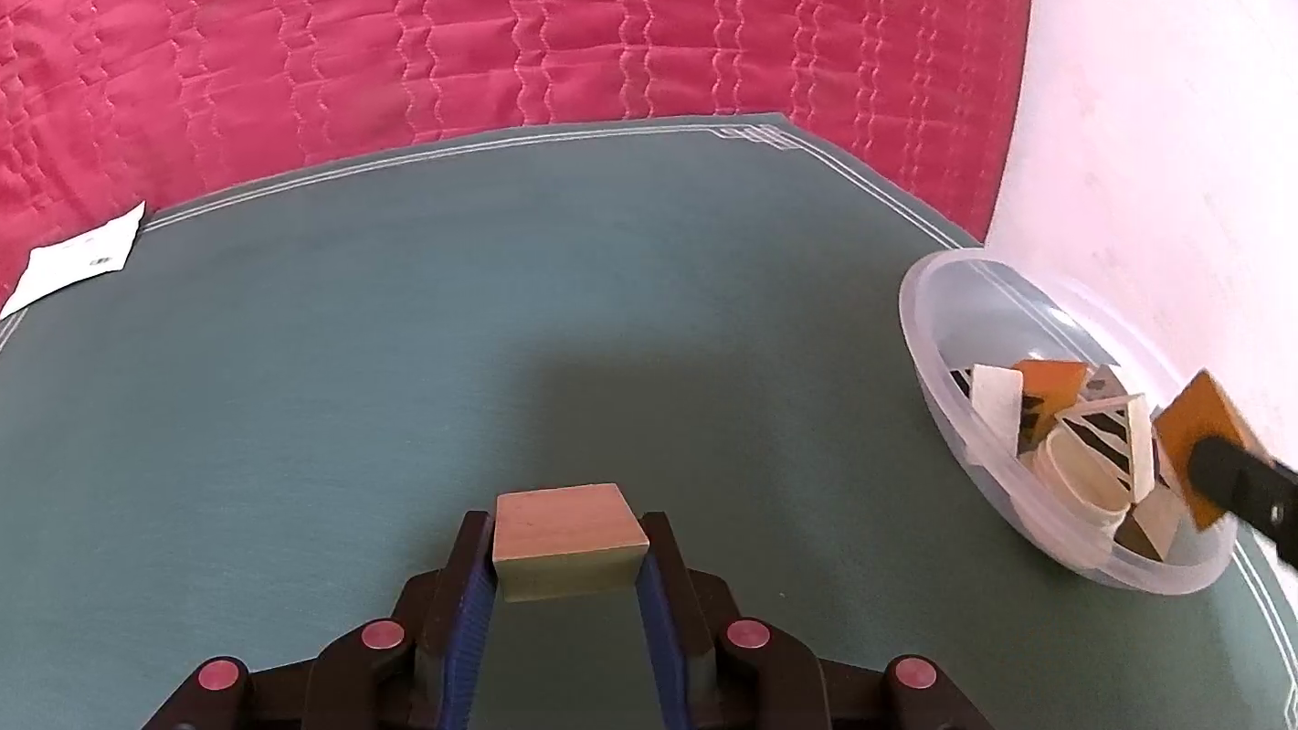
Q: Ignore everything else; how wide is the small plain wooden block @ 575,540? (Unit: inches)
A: 1.2 inches
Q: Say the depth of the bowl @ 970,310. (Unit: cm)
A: 25.2 centimetres
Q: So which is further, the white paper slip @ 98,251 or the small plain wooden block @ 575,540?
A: the white paper slip
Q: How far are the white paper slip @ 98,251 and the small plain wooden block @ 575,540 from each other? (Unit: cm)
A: 46.8 centimetres
